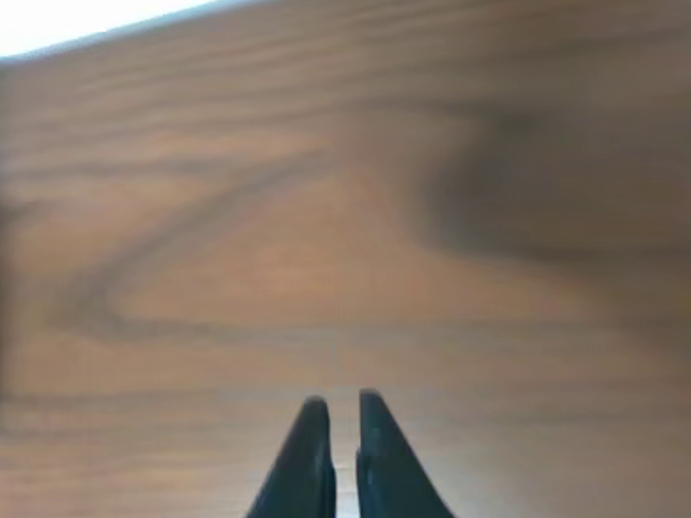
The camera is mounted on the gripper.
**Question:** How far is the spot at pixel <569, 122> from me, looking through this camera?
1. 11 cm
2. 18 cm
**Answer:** 2. 18 cm

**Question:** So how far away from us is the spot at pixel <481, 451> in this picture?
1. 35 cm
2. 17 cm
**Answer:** 2. 17 cm

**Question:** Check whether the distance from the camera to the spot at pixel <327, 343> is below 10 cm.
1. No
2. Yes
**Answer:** 1. No

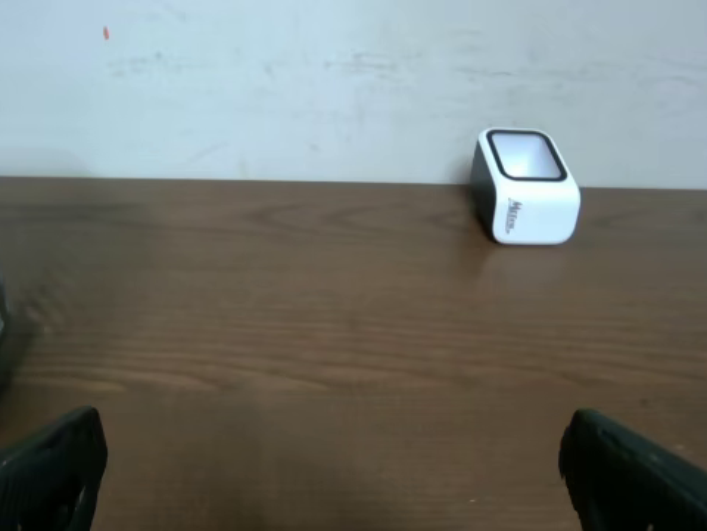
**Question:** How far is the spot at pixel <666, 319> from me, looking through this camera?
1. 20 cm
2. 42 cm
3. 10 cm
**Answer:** 2. 42 cm

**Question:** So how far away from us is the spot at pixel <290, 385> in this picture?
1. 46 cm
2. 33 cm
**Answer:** 2. 33 cm

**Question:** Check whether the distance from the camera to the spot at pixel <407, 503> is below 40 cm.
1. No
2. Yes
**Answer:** 2. Yes

